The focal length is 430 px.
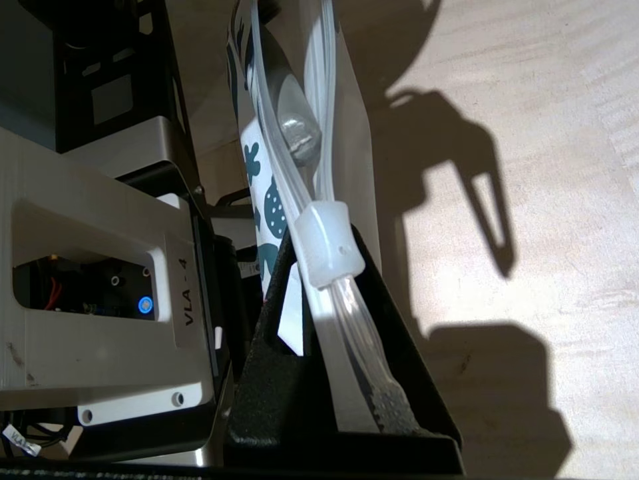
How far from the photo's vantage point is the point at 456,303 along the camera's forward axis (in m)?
0.215

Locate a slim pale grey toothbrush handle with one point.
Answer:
(291, 117)

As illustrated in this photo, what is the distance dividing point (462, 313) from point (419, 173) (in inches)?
3.02

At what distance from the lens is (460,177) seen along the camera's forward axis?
0.230 meters

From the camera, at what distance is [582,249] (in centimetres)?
20.6

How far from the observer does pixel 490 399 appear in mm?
202

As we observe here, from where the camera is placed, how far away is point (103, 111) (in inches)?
18.44

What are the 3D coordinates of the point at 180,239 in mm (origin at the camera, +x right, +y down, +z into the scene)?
(-130, -2, 391)

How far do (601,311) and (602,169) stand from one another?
0.217 ft

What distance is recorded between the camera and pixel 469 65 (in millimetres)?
243

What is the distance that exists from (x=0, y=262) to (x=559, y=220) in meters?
0.274

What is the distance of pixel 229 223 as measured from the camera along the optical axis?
86.9cm

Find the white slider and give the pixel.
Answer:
(325,243)

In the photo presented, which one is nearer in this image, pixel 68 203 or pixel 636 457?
pixel 636 457

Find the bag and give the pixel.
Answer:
(261, 193)

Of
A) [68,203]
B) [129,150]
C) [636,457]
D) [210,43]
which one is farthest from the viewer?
[210,43]

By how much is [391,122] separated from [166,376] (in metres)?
0.241

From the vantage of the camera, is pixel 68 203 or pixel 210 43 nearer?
pixel 68 203

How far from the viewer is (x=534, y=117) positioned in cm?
22.6

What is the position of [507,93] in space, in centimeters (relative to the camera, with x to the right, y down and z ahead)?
(9.8, -7.7, 23.3)
